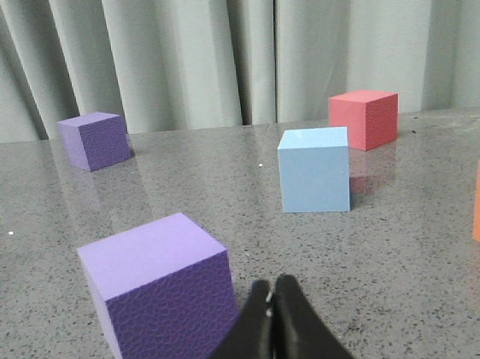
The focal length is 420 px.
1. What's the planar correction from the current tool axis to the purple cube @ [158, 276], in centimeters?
It's 5.6 centimeters left and 3.4 centimeters down in the gripper's frame.
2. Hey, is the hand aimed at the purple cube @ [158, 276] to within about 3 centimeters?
No
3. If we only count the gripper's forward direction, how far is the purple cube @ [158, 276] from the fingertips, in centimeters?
Still 7.2 centimeters.
